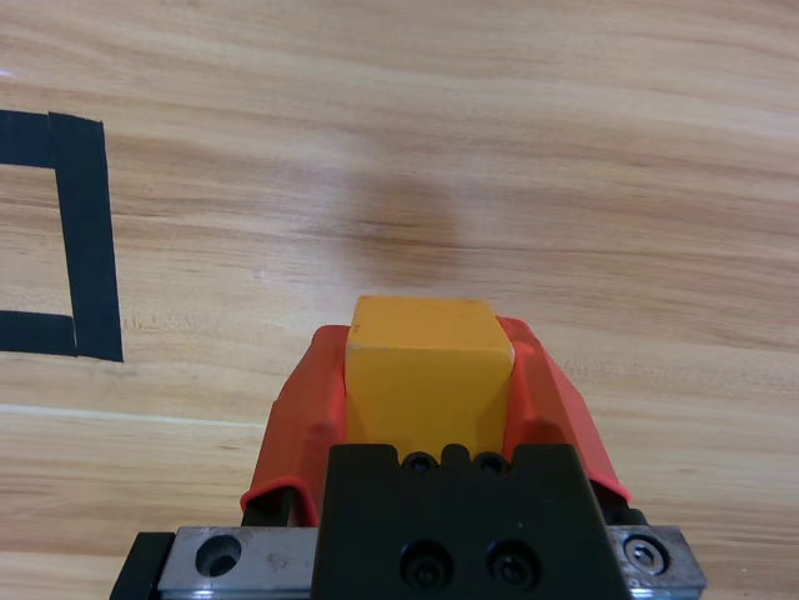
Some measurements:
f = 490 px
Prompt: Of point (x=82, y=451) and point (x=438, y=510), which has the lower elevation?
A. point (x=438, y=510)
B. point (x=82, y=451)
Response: B.

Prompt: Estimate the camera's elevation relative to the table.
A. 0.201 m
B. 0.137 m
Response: A.

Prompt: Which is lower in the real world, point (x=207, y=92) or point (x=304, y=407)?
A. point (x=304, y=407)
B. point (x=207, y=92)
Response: B.

